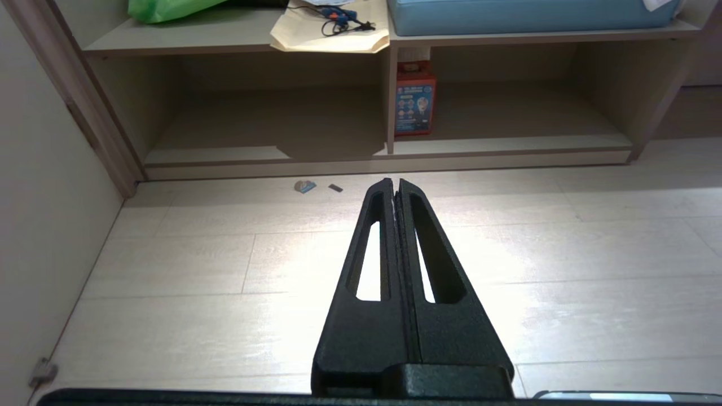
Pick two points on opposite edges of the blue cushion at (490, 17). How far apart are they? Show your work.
Actual size ≈ 71.9 cm
Edges: (392, 17), (673, 17)
Size in pixels = 673 - 392 = 281 px
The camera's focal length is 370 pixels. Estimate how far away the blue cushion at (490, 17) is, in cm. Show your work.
Depth = focal length * actual size / size in pixels = 370 * 71.9 / 281 = 94.7 cm
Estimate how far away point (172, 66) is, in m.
1.341
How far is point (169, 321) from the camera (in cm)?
83.2
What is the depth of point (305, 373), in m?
0.740
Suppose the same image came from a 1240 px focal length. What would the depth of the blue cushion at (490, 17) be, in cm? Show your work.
Depth = focal length * actual size / size in pixels = 1240 * 71.9 / 281 = 317.3 cm
